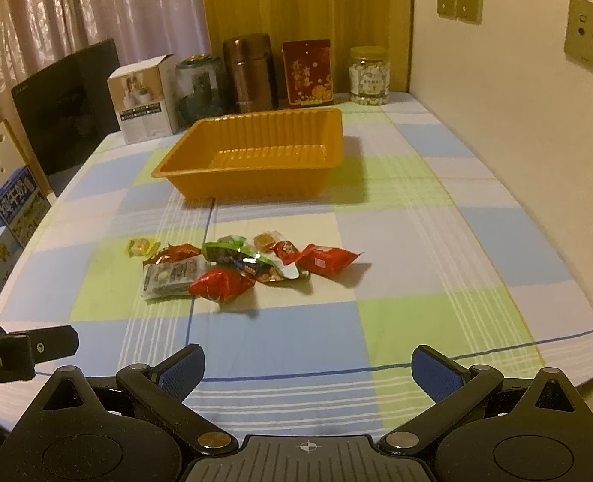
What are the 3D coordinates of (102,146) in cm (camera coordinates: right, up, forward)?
(-52.6, 26.8, 73.0)

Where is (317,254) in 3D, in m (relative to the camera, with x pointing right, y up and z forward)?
(0.021, -0.014, 0.326)

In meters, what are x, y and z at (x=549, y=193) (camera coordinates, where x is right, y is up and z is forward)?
(0.350, 0.077, 0.344)

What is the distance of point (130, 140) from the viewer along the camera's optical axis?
0.689m

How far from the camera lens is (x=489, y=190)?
0.438m

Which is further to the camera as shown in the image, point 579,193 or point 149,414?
point 579,193

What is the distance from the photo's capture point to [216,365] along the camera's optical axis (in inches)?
10.70

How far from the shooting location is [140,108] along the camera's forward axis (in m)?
0.638

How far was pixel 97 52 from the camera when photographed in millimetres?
772

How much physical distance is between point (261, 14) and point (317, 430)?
2.691 ft

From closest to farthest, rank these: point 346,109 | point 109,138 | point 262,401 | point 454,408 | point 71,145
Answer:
point 454,408 < point 262,401 < point 346,109 < point 109,138 < point 71,145

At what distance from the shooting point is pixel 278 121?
0.554m

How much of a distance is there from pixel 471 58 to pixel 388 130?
23.3cm

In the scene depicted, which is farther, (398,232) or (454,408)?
(398,232)

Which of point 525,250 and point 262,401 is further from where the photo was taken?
point 525,250

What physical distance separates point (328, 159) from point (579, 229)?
15.21 inches

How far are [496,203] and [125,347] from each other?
0.524m

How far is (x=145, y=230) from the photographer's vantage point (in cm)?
43.7

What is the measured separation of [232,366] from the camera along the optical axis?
0.270 metres

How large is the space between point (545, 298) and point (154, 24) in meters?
1.819

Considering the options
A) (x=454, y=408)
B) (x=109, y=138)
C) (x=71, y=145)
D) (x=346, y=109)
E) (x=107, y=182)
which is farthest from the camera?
(x=71, y=145)

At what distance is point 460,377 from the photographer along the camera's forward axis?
0.280ft

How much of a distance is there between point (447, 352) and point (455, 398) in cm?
22.1
